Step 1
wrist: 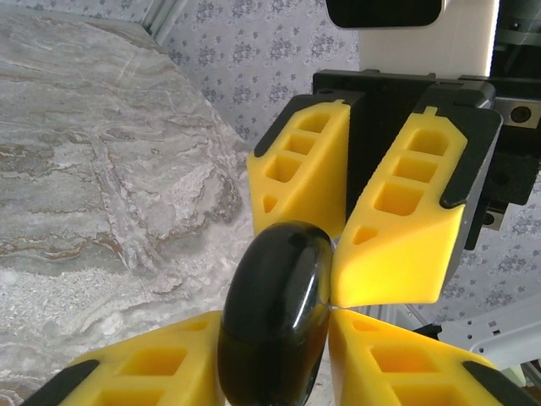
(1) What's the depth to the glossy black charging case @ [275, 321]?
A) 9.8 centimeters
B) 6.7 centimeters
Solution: B)
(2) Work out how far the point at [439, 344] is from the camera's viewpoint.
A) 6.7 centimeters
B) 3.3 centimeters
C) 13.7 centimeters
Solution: A)
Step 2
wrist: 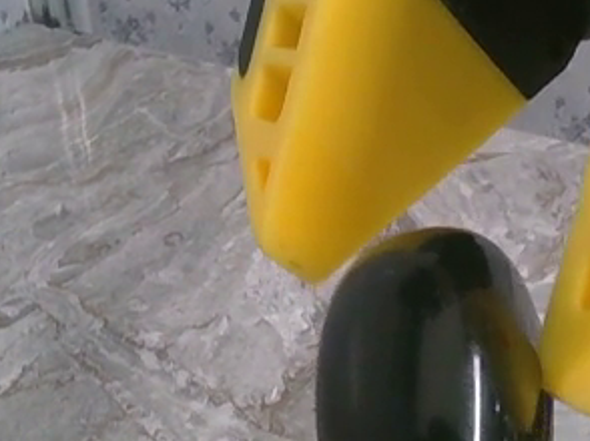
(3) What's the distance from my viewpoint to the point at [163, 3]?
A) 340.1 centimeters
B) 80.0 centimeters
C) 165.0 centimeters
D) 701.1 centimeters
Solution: B)
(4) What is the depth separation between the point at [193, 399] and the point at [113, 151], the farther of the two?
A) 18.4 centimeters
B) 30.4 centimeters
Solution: A)
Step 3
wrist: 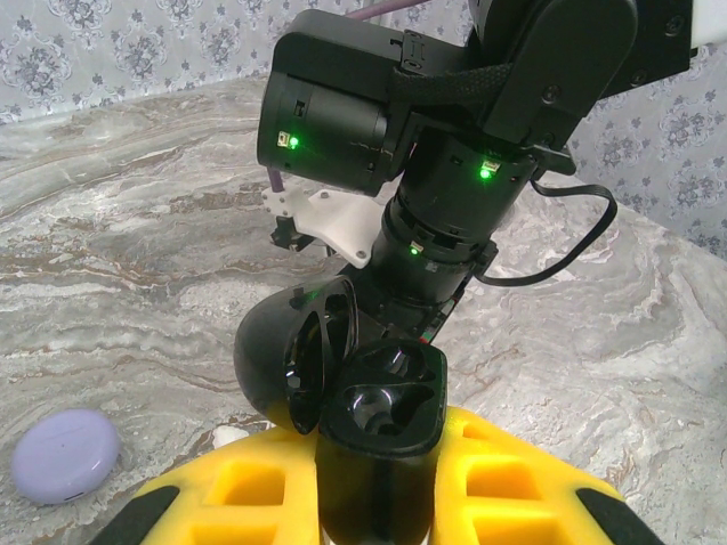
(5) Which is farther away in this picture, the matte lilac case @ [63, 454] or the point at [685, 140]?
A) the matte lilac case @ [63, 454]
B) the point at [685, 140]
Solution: B)
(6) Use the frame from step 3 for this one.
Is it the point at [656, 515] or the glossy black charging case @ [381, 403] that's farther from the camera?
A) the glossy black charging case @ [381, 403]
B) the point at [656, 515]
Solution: B)
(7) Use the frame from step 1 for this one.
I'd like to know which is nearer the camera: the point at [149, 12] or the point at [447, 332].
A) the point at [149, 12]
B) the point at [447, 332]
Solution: B)
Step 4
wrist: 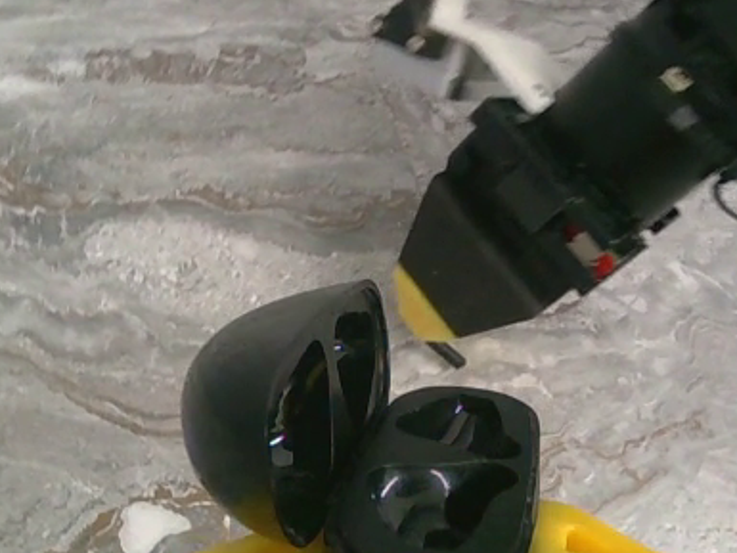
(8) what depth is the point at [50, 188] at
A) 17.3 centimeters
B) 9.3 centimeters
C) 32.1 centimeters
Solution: C)
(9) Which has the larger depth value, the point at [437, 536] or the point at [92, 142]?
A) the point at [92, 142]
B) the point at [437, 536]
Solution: A)
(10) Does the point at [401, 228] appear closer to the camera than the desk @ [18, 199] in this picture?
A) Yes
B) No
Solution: B)
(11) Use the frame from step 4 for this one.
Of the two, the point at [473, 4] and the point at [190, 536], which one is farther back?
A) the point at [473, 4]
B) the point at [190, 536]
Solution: A)
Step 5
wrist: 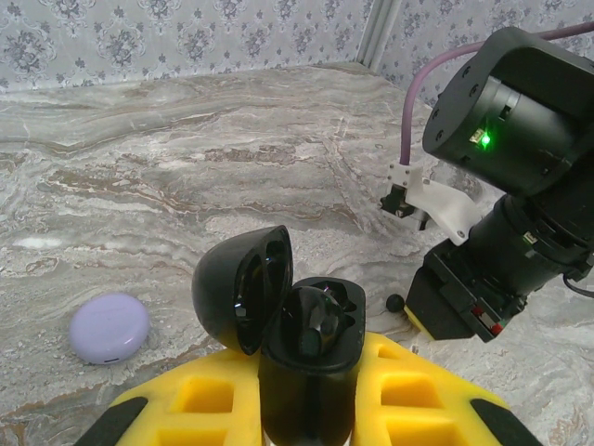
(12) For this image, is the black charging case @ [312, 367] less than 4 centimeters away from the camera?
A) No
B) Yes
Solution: A)
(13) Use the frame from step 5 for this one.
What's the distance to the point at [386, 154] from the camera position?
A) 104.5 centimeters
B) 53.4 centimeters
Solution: B)
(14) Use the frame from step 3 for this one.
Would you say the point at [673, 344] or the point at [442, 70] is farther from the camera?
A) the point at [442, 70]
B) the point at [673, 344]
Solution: B)
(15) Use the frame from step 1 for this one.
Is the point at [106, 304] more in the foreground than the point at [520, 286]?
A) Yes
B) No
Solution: A)
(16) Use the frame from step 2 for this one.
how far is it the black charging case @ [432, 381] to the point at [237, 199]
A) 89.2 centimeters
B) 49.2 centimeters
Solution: B)
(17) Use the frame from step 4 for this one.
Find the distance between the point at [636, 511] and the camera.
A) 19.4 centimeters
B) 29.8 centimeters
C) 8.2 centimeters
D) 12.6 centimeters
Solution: B)
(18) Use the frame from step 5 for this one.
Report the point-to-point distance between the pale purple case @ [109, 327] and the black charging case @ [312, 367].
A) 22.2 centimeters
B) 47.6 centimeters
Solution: A)
